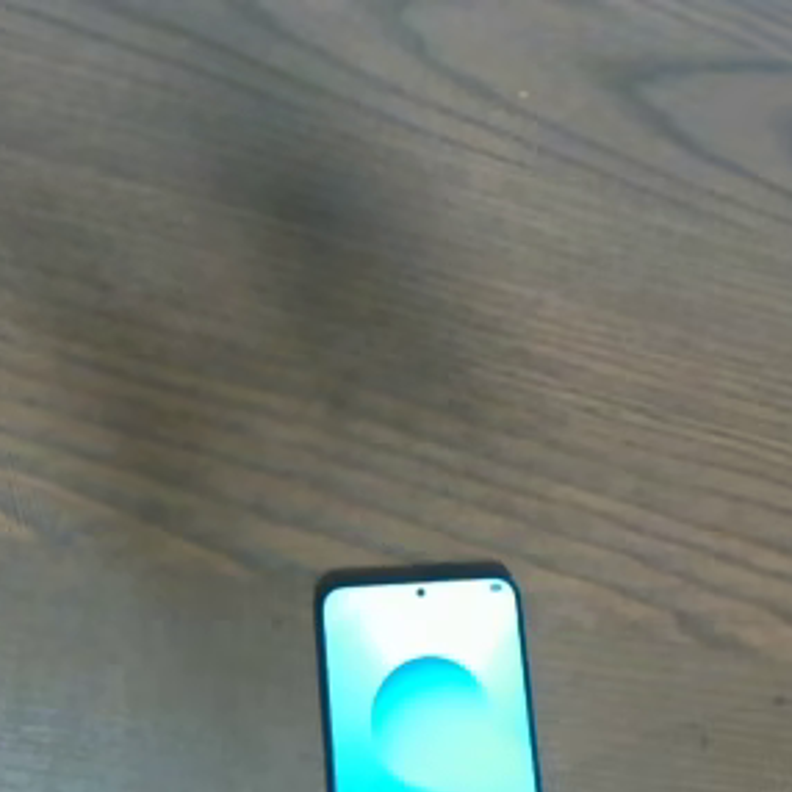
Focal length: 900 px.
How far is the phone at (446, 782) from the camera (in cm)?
32.1
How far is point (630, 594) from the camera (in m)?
0.352
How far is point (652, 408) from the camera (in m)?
0.372
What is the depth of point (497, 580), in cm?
33.0
